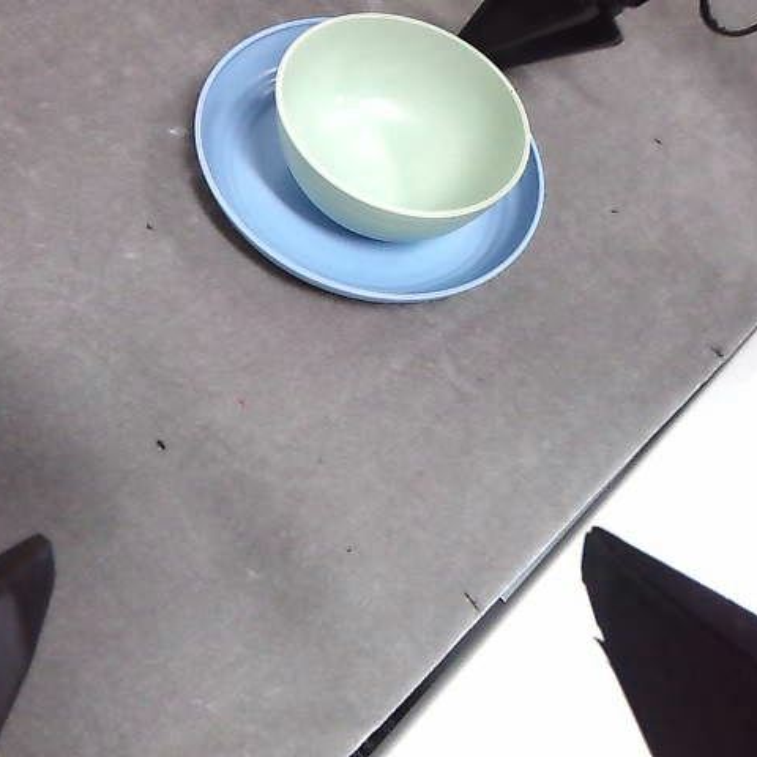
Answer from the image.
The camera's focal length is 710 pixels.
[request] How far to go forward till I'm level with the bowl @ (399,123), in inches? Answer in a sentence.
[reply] The forward distance from the fingertips along the gripper's axis to the bowl @ (399,123) is 13.7 in.
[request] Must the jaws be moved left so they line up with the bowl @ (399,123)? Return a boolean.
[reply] false
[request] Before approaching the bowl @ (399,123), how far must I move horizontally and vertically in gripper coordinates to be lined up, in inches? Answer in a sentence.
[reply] In the gripper's own frame, pointing the fingers straight at the bowl @ (399,123) calls for a shift of 1.8 in right and 2.5 in up.
